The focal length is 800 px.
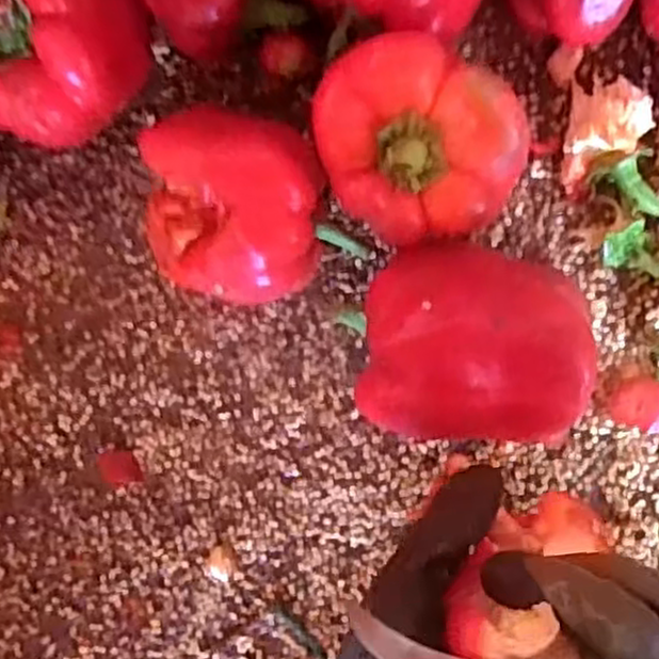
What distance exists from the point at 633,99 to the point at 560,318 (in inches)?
5.38

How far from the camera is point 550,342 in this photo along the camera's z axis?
0.358 m

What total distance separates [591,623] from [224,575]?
271 millimetres

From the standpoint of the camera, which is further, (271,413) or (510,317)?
(271,413)

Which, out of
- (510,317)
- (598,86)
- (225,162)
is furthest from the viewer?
(598,86)

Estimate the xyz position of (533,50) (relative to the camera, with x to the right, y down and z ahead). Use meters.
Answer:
(0.111, -0.143, 0.452)

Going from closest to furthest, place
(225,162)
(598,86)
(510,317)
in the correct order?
1. (510,317)
2. (225,162)
3. (598,86)

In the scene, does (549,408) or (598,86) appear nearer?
(549,408)

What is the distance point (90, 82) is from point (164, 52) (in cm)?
7.3

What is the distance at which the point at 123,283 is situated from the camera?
491 mm

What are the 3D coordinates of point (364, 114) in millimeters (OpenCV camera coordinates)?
(18, -90, 376)

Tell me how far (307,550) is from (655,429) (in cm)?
21.4

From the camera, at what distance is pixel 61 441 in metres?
0.491

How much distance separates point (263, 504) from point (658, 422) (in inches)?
9.20

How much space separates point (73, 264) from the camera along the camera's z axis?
0.500 metres

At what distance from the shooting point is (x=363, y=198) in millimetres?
386

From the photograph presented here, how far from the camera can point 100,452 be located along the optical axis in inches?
19.08

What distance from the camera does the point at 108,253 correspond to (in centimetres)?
49.5

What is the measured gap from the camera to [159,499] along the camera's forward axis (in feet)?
1.572

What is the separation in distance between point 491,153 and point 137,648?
35.0cm

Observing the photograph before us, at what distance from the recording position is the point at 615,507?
0.436 meters

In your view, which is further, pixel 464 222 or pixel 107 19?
pixel 107 19

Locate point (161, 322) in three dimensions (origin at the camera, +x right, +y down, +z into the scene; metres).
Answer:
(-0.094, 0.001, 0.483)
